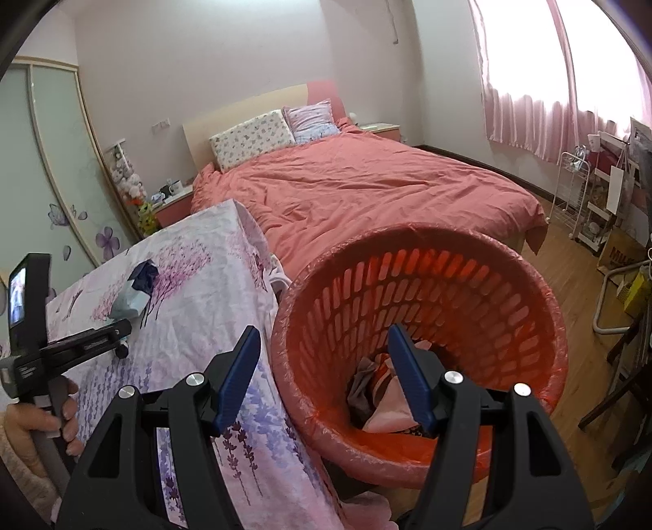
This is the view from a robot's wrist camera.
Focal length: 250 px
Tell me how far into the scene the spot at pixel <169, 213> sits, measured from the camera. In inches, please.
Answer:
68.9
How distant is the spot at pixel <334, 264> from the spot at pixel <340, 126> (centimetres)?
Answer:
220.0
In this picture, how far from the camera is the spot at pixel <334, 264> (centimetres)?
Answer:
28.8
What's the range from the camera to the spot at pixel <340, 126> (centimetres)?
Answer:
207.1
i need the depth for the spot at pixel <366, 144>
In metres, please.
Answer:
1.583
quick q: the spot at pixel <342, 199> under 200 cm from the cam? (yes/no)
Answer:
yes
